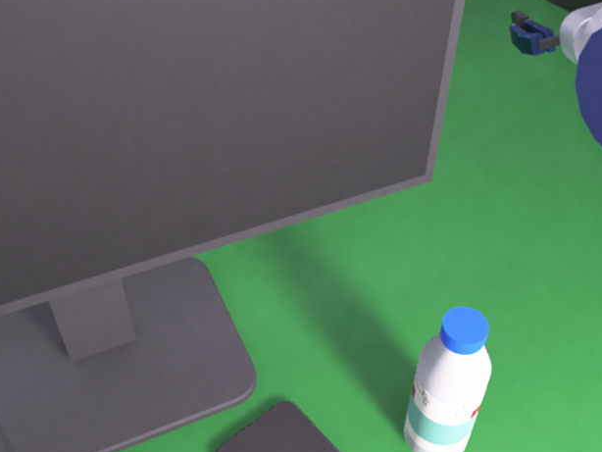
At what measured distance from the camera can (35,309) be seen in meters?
0.66

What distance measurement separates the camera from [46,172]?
0.47 metres

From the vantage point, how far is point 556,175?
31.68 inches

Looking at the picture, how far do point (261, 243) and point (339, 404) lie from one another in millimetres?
193

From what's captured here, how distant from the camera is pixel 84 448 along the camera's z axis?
56.6cm

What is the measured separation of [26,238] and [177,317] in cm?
18.4

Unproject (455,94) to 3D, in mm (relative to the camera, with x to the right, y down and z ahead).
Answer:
(192, -163, 907)

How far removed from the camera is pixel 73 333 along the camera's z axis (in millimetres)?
598

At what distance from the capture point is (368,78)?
531mm

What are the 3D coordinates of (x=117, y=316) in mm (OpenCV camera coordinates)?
(-150, 73, 606)

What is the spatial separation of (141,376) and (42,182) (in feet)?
0.67

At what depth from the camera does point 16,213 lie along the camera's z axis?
0.48 meters

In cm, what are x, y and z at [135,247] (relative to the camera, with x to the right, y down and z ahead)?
(-12.2, 1.6, 54.8)

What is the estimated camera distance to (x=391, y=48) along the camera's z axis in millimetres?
521

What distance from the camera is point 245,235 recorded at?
0.59m
